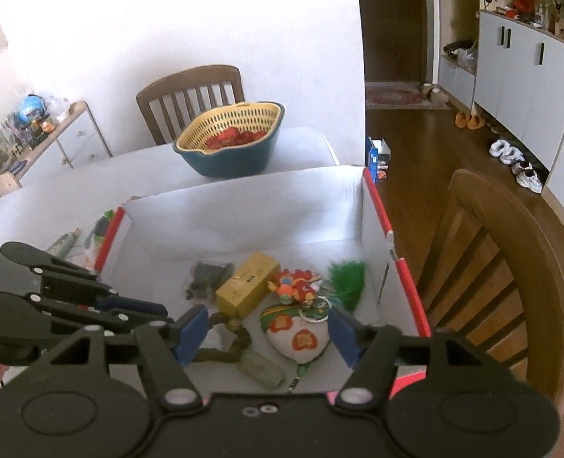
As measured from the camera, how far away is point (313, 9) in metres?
0.956

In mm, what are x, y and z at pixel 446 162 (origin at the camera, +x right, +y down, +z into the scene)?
(1073, -444, 1705)

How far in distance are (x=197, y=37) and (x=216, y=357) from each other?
4.018 feet

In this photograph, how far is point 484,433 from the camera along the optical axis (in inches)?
1.39

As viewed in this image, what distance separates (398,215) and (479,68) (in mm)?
1558

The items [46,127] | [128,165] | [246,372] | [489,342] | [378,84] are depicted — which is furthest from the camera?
[378,84]

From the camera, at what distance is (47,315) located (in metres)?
0.125

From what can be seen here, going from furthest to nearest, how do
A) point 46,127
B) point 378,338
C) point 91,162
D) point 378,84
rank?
1. point 378,84
2. point 91,162
3. point 46,127
4. point 378,338

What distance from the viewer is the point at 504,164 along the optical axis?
1.629 m

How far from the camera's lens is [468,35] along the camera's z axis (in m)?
1.991

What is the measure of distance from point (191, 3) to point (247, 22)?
0.828ft

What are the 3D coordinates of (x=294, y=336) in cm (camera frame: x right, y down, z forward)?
(1.2, 9.5, 25.2)

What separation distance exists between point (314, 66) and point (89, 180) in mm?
997

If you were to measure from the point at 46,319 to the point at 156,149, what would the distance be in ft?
1.945

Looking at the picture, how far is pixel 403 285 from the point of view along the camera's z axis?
20.3cm

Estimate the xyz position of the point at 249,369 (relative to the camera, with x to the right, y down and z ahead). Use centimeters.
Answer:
(-3.1, 13.4, 26.1)

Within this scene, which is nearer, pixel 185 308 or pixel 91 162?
pixel 185 308

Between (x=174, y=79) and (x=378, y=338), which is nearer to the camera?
(x=378, y=338)

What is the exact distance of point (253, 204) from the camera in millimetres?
329

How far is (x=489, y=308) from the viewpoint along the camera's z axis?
39.3 cm

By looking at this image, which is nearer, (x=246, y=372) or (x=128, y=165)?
(x=246, y=372)

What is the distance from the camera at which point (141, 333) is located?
81mm

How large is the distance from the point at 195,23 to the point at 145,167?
31.70 inches
